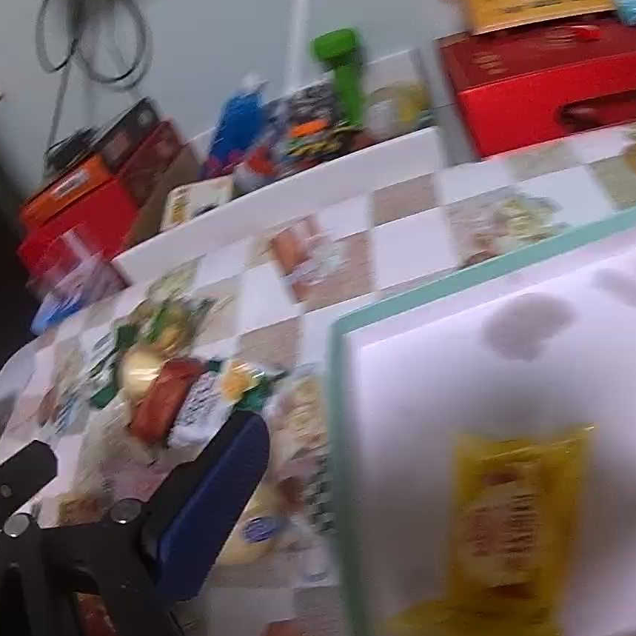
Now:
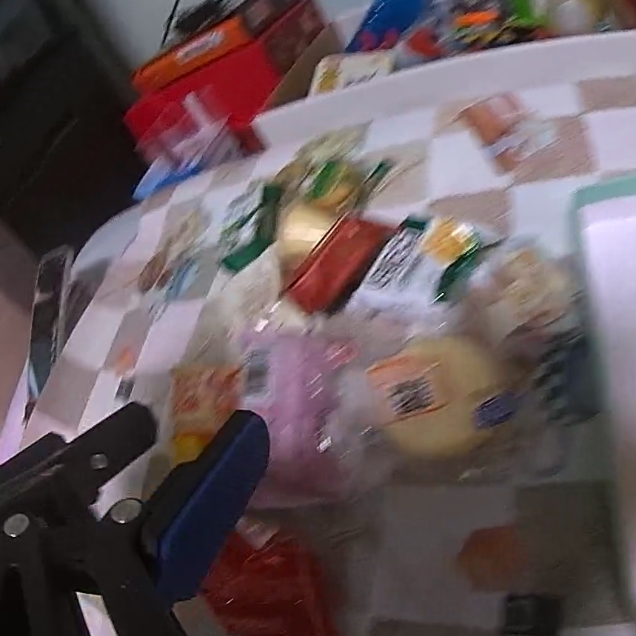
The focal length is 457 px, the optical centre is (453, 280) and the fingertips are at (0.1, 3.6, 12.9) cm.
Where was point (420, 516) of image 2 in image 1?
[232, 611]
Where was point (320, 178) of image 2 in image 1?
[156, 320]
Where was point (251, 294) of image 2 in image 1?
[109, 430]
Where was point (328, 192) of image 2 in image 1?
[160, 336]
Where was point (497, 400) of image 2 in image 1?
[262, 519]
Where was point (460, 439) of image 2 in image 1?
[240, 551]
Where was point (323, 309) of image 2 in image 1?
[158, 442]
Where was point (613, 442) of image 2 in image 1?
[360, 553]
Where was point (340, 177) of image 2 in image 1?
[169, 320]
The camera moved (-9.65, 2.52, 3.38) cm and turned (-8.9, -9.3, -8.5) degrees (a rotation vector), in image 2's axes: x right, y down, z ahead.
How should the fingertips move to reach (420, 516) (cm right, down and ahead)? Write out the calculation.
In image 1: (232, 611)
Lens distortion: too large to triangulate
Depth by eye ≈ 18.7 cm
Right of the camera ≈ -1.5 cm
Down from the camera ≈ 10.7 cm
From the fingertips = (right, down, depth) - fingertips = (-1.5, 10.7, 18.7) - (0.1, 3.6, 12.9) = (-1.6, 7.1, 5.8) cm
Would the fingertips close on that exact spot? no
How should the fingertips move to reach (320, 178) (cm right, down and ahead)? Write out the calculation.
In image 1: (156, 320)
Lens distortion: too large to triangulate
Depth by eye ≈ 33.5 cm
Right of the camera ≈ -10.2 cm
Down from the camera ≈ -7.9 cm
From the fingertips = (right, down, depth) - fingertips = (-10.2, -7.9, 33.5) - (0.1, 3.6, 12.9) = (-10.3, -11.5, 20.6) cm
Would the fingertips close on that exact spot? no
